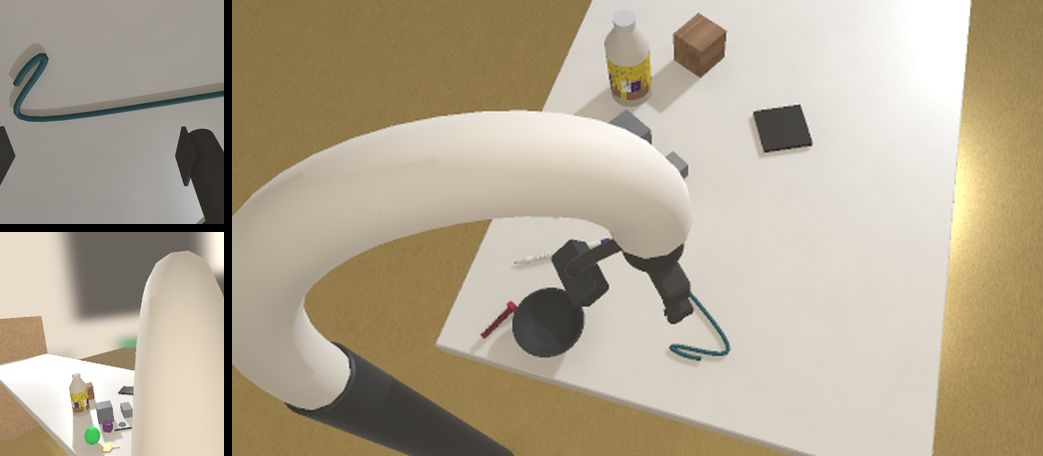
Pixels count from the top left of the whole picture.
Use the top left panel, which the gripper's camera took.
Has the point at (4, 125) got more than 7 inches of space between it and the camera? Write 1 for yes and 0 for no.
1
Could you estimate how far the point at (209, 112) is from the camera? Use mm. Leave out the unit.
202
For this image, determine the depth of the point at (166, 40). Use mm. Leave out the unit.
165
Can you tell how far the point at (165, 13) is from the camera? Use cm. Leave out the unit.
15.4
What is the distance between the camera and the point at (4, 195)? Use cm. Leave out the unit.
28.4
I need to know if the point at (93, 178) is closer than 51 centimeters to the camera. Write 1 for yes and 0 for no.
1
